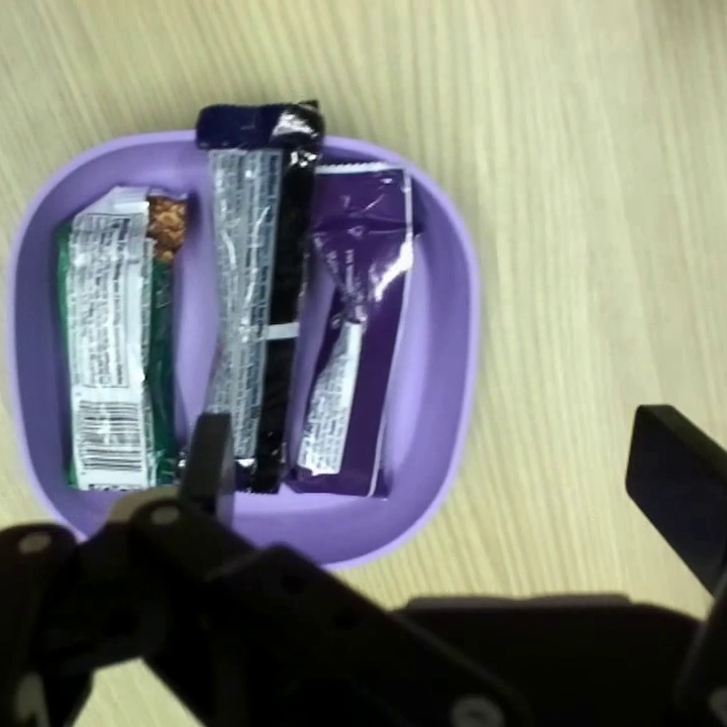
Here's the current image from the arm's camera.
One person says the purple-wrapped bar at (360, 252) is left of the green-and-white wrapped bar at (106, 334) in the camera view; another says right. Which word did the mistaken person use: left or right? Return JSON.
Answer:
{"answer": "left"}
Splitting the image with a vertical line between the green-and-white wrapped bar at (106, 334) and the dark silver-backed bar at (244, 252), is the dark silver-backed bar at (244, 252) in the left or right part? Return JSON.
Answer:
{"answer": "right"}
Turned upside down by a half turn, would the image show the dark silver-backed bar at (244, 252) in its right half? Return JSON.
Answer:
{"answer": "yes"}
